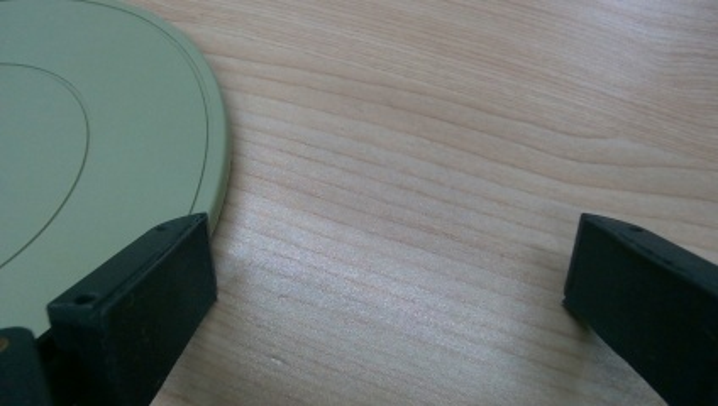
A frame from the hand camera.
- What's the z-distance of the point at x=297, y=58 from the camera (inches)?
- approximately 5.3 in
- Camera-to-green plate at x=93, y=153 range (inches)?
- approximately 4.2 in
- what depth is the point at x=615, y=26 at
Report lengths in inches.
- approximately 5.6 in
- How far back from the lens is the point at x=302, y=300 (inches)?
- approximately 3.8 in
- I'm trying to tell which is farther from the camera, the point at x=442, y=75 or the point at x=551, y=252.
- the point at x=442, y=75
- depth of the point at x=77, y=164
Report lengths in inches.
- approximately 4.1 in
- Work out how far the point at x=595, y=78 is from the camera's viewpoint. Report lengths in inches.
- approximately 5.1 in
